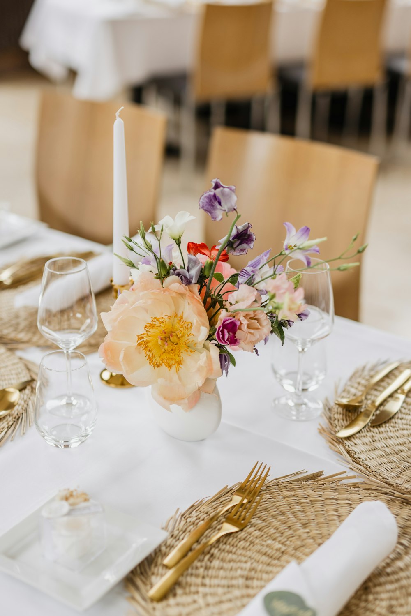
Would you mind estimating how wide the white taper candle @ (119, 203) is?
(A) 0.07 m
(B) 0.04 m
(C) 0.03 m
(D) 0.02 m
D

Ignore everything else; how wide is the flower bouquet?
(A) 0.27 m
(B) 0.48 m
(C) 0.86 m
A

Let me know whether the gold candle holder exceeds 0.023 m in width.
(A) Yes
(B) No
A

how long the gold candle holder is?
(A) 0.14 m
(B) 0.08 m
A

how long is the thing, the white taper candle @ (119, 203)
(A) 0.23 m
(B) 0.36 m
A

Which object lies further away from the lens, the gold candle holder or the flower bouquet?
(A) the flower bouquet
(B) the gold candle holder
B

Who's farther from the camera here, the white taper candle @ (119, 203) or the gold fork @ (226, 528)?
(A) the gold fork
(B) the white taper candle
B

